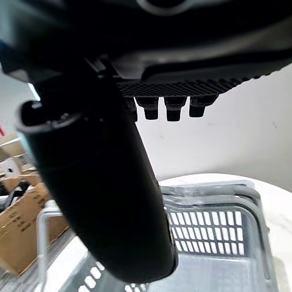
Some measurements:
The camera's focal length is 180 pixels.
The difference in camera distance, the point at (198,266) minus the point at (171,260), is 30.1 cm.
A straight line from the point at (171,260) to the point at (198,266) would be 38.1 cm long.
The direct distance between the point at (146,241) and the point at (63,201) works out to 3.3 cm.
The camera sees the point at (177,91) at a depth of 7.9 cm.
The range from the camera to the point at (146,241) is 6.9 cm.
distance from the point at (177,91) to the point at (160,228) is roughly 5.8 cm
Relative to the camera, the point at (160,228) sits at a depth of 7.3 cm.
The z-distance from the camera to the point at (275,61) is 5.4 cm.
